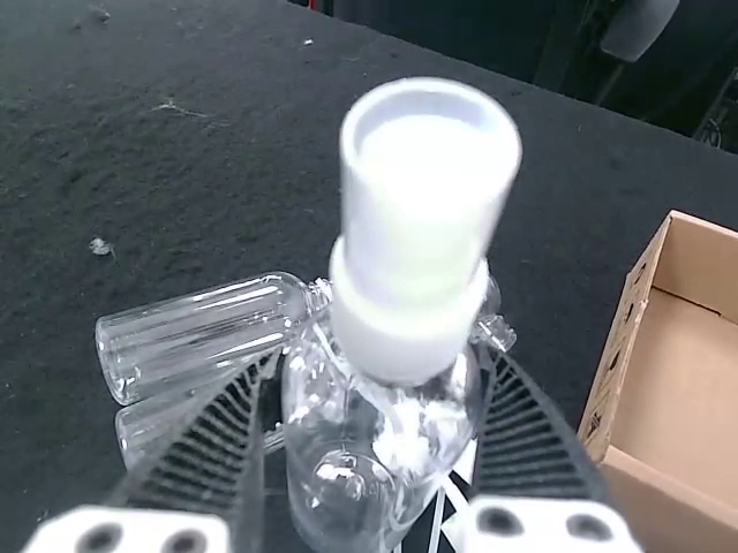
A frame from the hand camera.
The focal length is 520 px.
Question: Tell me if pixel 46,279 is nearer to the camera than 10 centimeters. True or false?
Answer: false

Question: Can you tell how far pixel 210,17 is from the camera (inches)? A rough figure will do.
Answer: About 17 inches from the camera.

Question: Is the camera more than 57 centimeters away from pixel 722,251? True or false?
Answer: false

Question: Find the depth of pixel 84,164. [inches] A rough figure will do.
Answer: It's roughly 13 inches from the lens.

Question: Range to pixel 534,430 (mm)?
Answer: Around 98 millimeters.

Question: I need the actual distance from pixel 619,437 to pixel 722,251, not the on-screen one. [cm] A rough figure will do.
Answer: roughly 10 centimeters

